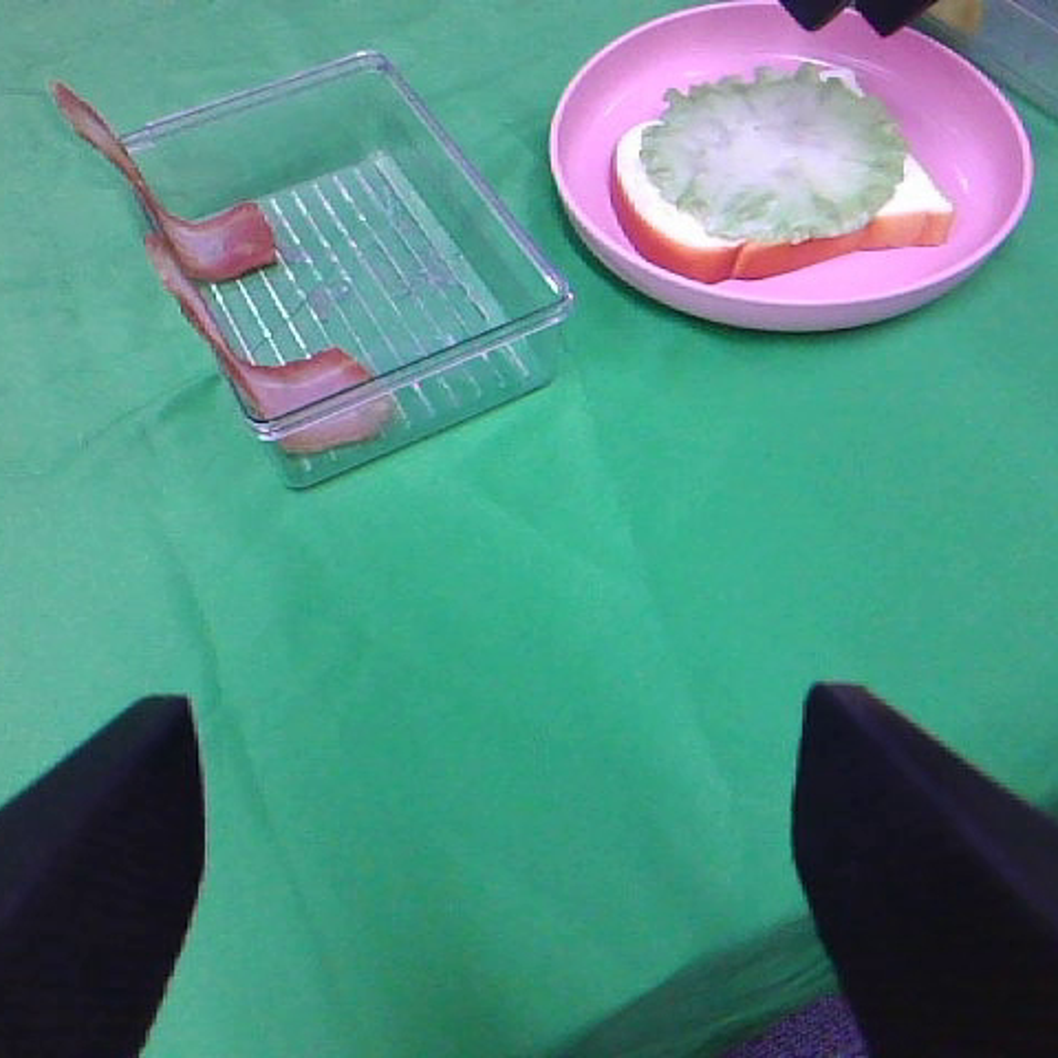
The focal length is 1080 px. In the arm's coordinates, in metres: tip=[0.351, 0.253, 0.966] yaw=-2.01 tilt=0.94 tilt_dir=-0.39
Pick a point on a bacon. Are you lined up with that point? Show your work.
Bacon: pixel (217, 247)
Where the gripper would land, going straight down: (522, 1034)
Error right in the picture ≈ -0.137 m
Error up in the picture ≈ 0.325 m
Picture right, in the arm's axes = (cos(yaw), sin(yaw)) = (cos(-2.01), sin(-2.01)) = (-0.425, -0.905)
Picture up, in the arm's axes = (-sin(yaw), cos(yaw)) = (0.905, -0.425)
Move = error right · picture right + error up · picture up = -0.137 · (-0.425, -0.905) + 0.325 · (0.905, -0.425) = (0.352, -0.014) m
New position = tip + move = (0.351, 0.253) + (0.352, -0.014) = (0.703, 0.239) m
Distance to move = √(0.352² + (-0.014)²) = 0.352 m
Lined up (within 0.02 m)? 0.352 ≥ 0.02, so no
